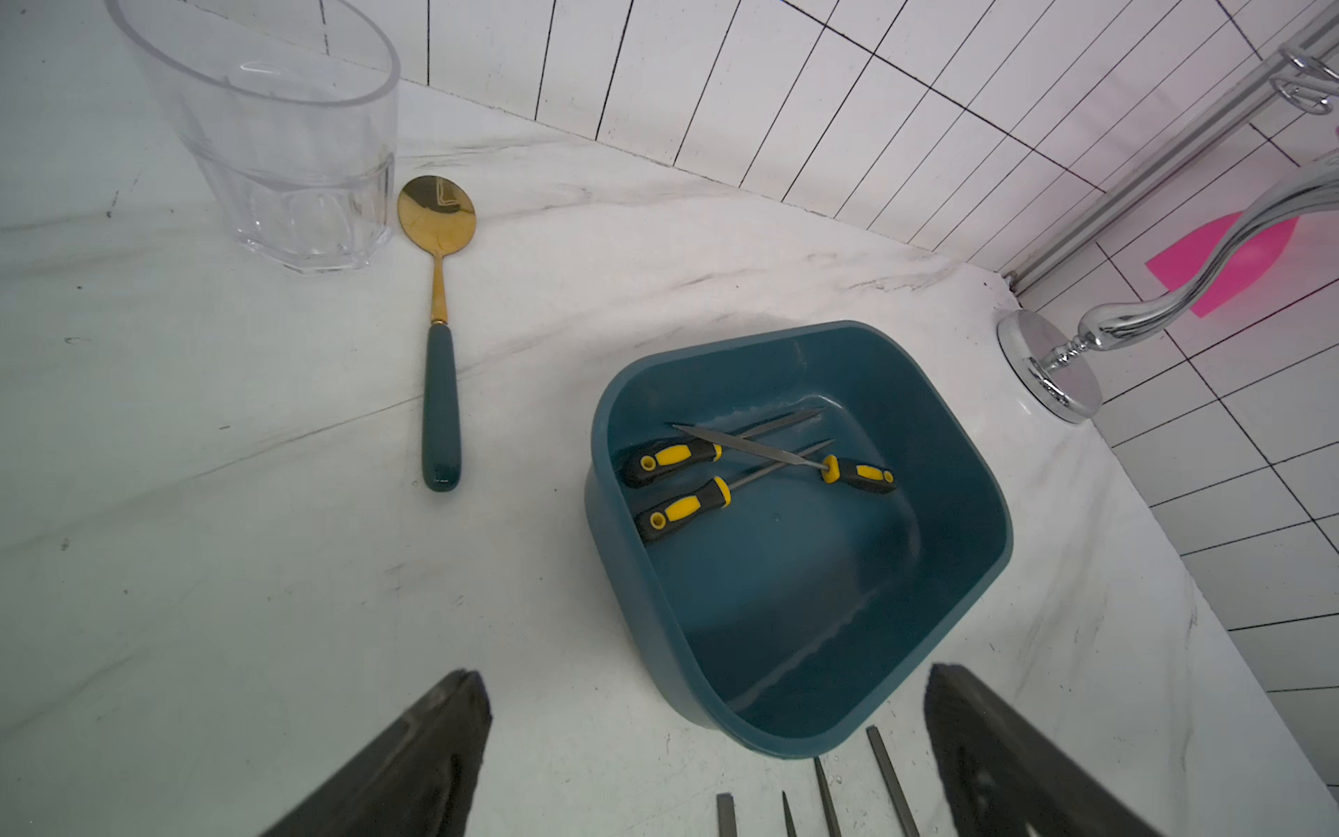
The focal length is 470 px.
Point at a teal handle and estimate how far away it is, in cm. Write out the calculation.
Location: (439, 379)
Edges: (441, 323), (441, 491)
Span in the image = 491 − 323 = 168 px
True span ≈ 8.4 cm
Distance = focal length × true span / span in the image = 470 × 8.4 / 168 = 23.5 cm
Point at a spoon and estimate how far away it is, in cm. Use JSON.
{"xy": [434, 207], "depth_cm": 26.6}
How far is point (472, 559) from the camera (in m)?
0.204
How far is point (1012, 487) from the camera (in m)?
0.423
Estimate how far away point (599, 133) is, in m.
0.414
